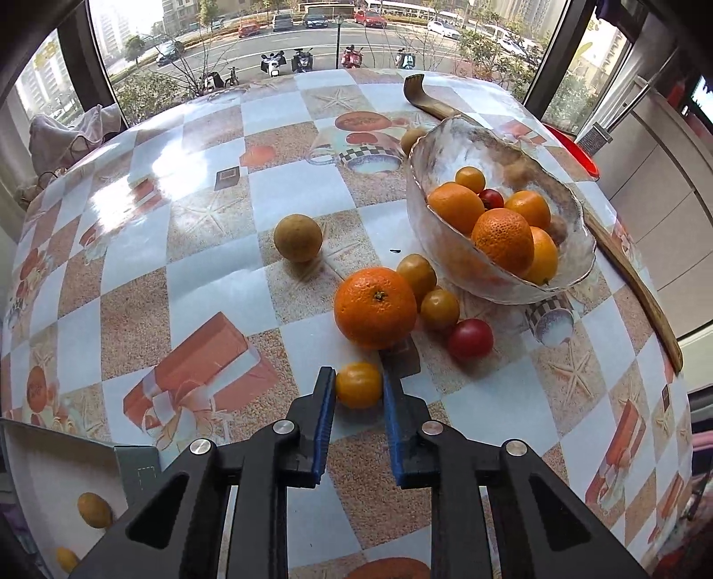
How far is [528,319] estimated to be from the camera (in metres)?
0.153

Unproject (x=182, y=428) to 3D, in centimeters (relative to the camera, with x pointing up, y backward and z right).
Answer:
(-6.6, -11.3, -9.4)

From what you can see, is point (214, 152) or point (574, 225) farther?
point (214, 152)

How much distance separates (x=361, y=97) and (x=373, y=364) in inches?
10.68

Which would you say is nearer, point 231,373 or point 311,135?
point 231,373

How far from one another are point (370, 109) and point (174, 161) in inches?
7.83

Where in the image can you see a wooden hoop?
(642,285)

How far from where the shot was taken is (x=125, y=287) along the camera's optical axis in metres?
0.139

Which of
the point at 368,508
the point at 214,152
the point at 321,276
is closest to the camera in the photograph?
the point at 368,508

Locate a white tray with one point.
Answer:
(58,490)

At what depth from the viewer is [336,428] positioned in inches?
4.84

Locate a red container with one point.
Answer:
(584,156)

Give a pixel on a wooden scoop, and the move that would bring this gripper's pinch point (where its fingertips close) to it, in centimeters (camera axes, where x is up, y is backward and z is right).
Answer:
(427, 100), offset (26.2, -10.8, 7.6)

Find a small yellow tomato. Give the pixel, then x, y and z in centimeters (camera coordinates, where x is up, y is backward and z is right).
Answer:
(358, 385), at (-3.4, -11.2, 0.0)

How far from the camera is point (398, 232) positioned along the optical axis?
0.169 metres

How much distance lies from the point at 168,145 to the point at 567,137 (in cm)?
139.2

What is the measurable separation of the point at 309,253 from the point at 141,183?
0.195 meters

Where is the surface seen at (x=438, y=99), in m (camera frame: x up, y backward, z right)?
(0.244, -0.250, 0.094)

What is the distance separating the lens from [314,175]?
0.602 ft

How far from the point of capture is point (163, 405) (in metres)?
0.116

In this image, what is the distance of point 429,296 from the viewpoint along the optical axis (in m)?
0.135

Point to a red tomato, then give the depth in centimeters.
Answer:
[471,339], 12.6 centimeters

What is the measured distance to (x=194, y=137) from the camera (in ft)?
0.656
